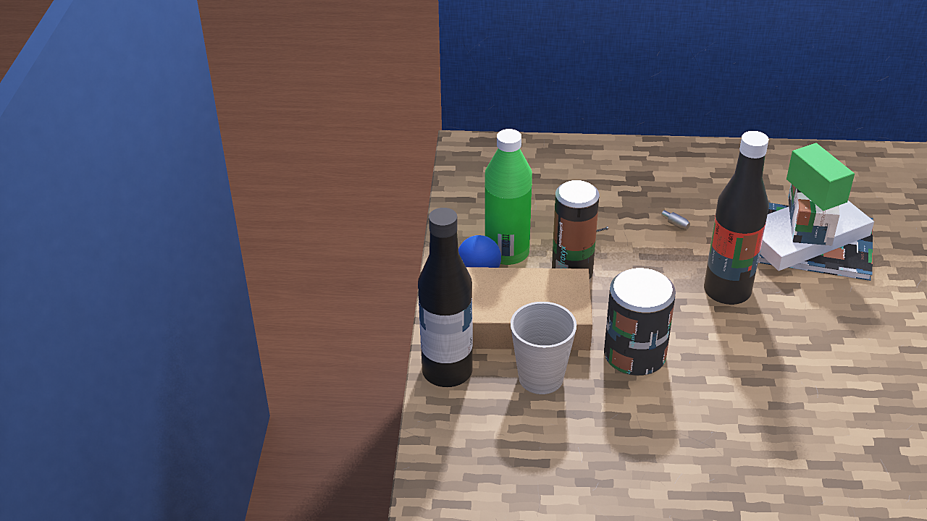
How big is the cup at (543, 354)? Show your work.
Physical span ≈ 10.5 cm
Endpoints: (543, 302), (543, 394)
Span in pixels = 394 - 302 = 92 px
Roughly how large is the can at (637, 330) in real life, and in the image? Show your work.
Physical span ≈ 12.6 cm
Endpoints: (633, 375), (645, 269)
Span in pixels = √((645 - 633)² + (375 - 269)²) = 107 px
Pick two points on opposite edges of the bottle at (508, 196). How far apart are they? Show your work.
Physical span ≈ 5.7 cm
Endpoints: (485, 196), (531, 196)
Span in pixels = 531 - 485 = 46 px
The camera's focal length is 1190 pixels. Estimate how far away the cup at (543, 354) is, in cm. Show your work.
Distance from the camera = focal length · physical span / span in pixels = 1190 · 10.5 / 92 = 135.8 cm
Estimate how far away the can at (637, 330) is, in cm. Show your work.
Distance from the camera = focal length · physical span / span in pixels = 1190 · 12.6 / 107 = 140.1 cm
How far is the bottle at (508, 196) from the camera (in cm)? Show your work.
Distance from the camera = focal length · physical span / span in pixels = 1190 · 5.7 / 46 = 147.5 cm
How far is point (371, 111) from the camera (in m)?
3.015
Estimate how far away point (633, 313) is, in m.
1.327
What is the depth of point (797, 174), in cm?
150.7
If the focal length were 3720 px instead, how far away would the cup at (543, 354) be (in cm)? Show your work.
Distance from the camera = focal length · physical span / span in pixels = 3720 · 10.5 / 92 = 424.6 cm
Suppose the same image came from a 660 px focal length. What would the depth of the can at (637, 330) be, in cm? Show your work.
Distance from the camera = focal length · physical span / span in pixels = 660 · 12.6 / 107 = 77.7 cm
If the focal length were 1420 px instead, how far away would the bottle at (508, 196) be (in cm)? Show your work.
Distance from the camera = focal length · physical span / span in pixels = 1420 · 5.7 / 46 = 176.0 cm
